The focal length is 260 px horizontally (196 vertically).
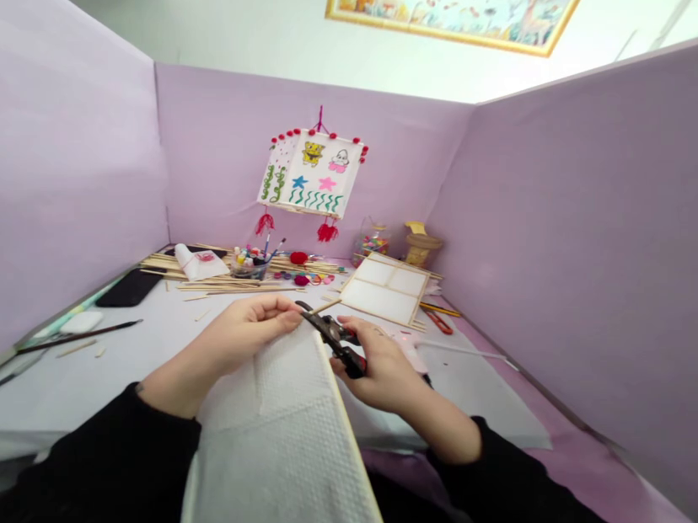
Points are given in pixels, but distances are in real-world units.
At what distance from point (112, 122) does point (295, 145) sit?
0.340 metres

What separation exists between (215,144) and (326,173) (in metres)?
0.371

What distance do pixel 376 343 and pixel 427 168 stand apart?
656 millimetres

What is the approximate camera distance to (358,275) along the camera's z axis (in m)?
0.687

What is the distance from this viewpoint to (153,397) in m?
0.197

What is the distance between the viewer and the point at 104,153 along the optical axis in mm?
395

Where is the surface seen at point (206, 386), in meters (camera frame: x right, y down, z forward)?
(-0.122, 0.143, 0.220)

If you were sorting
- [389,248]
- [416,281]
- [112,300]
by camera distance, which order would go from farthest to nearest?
[389,248]
[416,281]
[112,300]

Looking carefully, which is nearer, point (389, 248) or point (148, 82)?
point (148, 82)

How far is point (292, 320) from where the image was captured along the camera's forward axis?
265 millimetres

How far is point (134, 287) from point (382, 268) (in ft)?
1.915

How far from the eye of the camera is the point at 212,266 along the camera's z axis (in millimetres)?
629

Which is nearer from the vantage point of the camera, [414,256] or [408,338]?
[408,338]

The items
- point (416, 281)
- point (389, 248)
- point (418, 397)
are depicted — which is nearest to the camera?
point (418, 397)

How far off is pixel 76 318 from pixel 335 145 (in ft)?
2.077

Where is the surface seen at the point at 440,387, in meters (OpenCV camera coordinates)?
(0.134, 0.254, 0.455)

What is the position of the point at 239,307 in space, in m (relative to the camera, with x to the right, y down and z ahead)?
(-0.105, 0.059, 0.247)

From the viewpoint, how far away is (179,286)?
22.12 inches

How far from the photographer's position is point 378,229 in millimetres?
783

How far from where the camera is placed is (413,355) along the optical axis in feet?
1.568

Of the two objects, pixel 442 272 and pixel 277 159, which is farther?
pixel 442 272

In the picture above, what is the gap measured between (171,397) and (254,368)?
0.244ft

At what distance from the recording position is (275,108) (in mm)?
598
